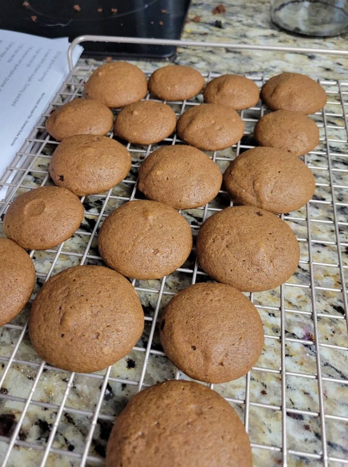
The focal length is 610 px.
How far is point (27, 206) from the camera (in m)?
0.39
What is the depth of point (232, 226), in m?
0.38
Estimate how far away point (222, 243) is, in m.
0.37
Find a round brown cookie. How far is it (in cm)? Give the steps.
Pixel: (85, 319)
Endpoints: (32, 340), (138, 298)
Size in the image = √((138 - 32)² + (340 - 298)²) = 114 px
Real size ≈ 6.3 cm
Distance from the camera = focal length · real size / size in the image = 610 · 6.3 / 114 = 33.7 cm
